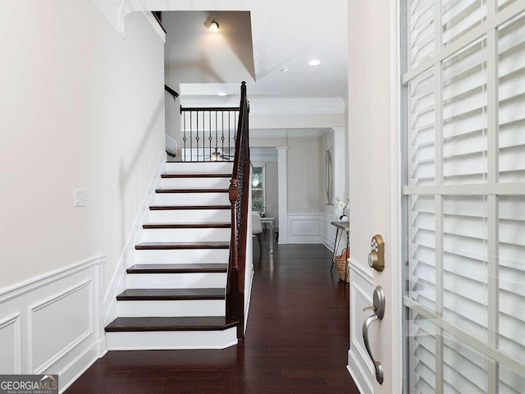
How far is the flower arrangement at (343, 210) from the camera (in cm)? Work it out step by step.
Endpoints: (339, 198), (339, 221)
Physical span: about 34.4 cm
Apparent span = 221 - 198 = 23 px
Focal length: about 350 px
Depth = focal length * physical span / apparent span = 350 * 34.4 / 23 = 523.5 cm
